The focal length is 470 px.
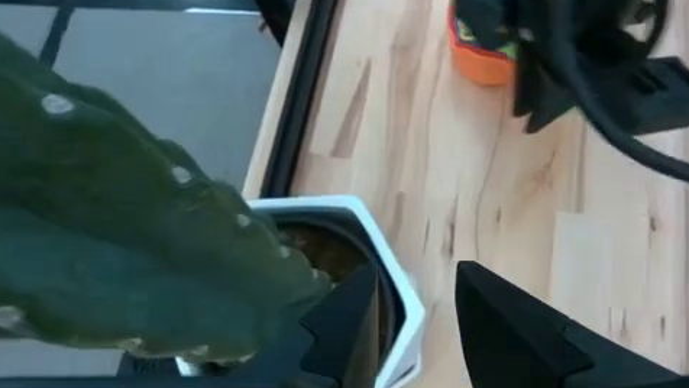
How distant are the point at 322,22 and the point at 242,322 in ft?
1.25

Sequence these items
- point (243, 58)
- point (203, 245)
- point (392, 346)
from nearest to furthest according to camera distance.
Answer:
1. point (203, 245)
2. point (392, 346)
3. point (243, 58)

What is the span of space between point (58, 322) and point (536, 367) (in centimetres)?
9.7

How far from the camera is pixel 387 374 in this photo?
0.23 meters

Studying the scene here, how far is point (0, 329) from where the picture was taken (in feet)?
0.32

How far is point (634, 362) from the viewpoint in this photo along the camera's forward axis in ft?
0.19

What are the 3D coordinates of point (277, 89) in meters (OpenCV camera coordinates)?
(-0.065, -0.102, 0.463)

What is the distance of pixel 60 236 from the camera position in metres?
0.11

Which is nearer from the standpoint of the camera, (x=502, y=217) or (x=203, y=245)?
(x=203, y=245)

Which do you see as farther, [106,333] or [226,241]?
[226,241]

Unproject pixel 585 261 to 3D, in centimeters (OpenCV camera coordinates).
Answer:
(19.0, 5.3, 35.7)

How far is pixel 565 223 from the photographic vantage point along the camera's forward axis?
0.37 meters

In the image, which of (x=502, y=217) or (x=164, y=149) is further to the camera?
(x=502, y=217)

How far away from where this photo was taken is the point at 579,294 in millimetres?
351

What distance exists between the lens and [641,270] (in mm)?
343

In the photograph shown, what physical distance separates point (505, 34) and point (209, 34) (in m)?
1.49

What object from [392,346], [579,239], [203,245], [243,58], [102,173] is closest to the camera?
[102,173]

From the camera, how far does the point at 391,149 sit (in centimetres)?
43.4

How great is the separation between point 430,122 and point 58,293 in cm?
36.7

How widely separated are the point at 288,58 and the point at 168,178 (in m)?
0.37

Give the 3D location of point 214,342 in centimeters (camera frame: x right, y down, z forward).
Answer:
(-4.1, 4.7, 15.1)

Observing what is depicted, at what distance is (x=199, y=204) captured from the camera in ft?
0.44

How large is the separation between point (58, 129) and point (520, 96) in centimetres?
28.2
